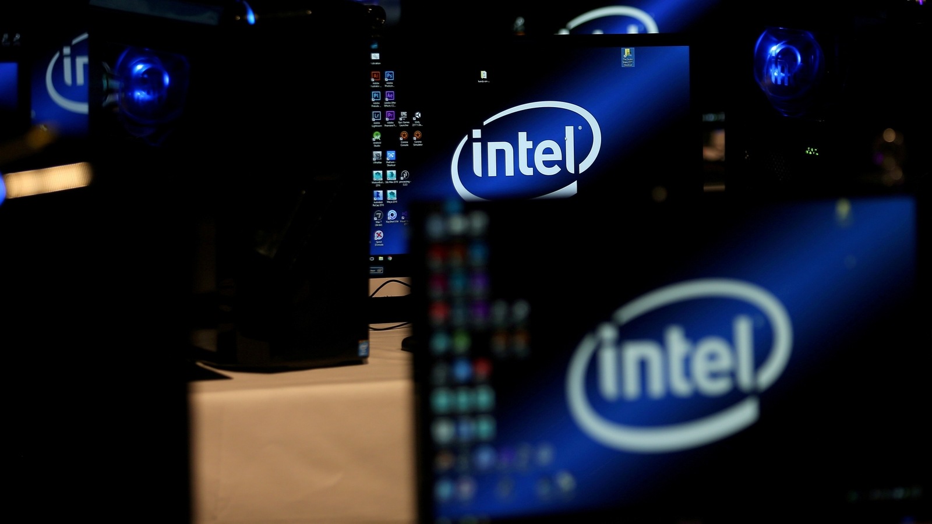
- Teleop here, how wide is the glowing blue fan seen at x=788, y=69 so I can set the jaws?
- Around 0.11 meters
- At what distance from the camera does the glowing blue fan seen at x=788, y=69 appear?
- Around 1.94 meters
